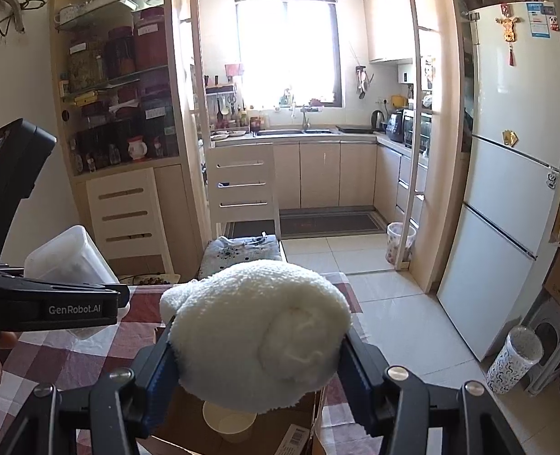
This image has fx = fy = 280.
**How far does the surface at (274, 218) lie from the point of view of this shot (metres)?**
About 1.465 metres.

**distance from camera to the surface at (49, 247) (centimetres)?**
About 15.7 centimetres.

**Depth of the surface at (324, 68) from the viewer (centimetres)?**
About 268.5 centimetres.

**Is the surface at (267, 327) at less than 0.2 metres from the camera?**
Yes.

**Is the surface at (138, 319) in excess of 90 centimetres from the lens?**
No.

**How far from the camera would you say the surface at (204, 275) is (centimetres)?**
About 117.6 centimetres.

